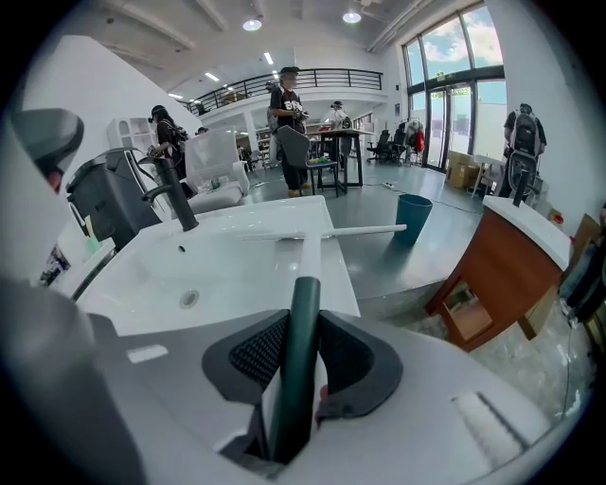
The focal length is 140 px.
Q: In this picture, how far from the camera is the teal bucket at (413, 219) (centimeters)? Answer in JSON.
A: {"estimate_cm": 72.3}
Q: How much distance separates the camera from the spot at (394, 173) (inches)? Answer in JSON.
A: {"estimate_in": 98.6}
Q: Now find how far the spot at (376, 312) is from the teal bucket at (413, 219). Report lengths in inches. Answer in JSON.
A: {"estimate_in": 22.8}
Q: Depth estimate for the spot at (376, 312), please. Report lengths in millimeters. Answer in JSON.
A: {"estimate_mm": 680}
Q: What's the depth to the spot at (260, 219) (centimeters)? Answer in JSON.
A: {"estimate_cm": 26.9}
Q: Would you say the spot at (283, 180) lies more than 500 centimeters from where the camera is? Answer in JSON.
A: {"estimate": false}
